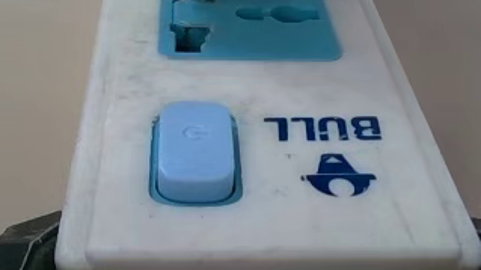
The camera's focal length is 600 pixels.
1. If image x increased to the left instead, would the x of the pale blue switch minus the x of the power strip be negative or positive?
positive
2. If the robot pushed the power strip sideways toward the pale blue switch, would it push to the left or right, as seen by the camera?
left
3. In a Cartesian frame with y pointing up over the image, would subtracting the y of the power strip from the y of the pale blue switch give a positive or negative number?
positive
